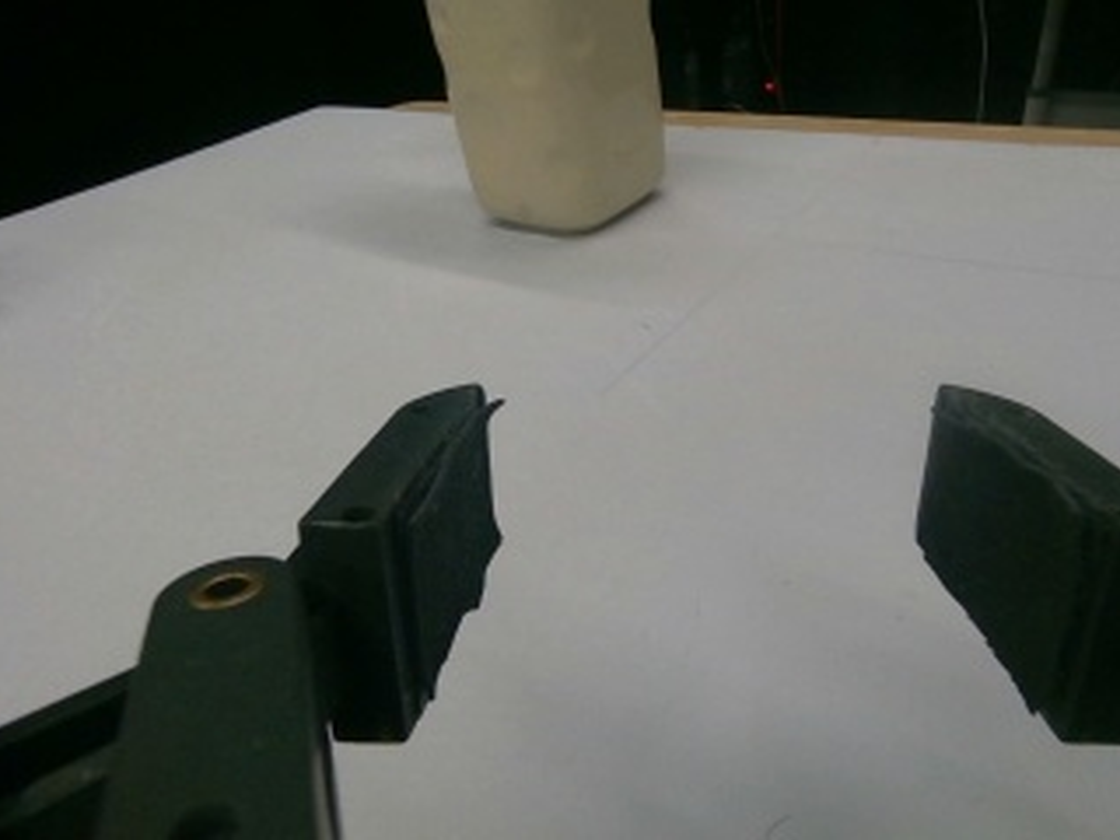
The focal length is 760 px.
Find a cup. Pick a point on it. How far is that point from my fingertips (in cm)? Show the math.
Where the fingertips would meet: pixel (706, 464), depth ≈ 11.2 cm
Cup: pixel (551, 110), depth ≈ 32.1 cm
Forward = object depth - fingertip depth = 32.1 - 11.2 = 20.9 cm
Right of the fingertips ≈ -4.9 cm
Down from the fingertips ≈ -13.8 cm
Total distance = sqrt(forward^2 + right^2 + down^2) = sqrt(20.9^2 + (-4.9)^2 + (-13.8)^2) = 25.5 cm
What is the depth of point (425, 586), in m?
0.08
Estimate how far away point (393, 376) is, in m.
0.28
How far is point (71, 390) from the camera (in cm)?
29.6
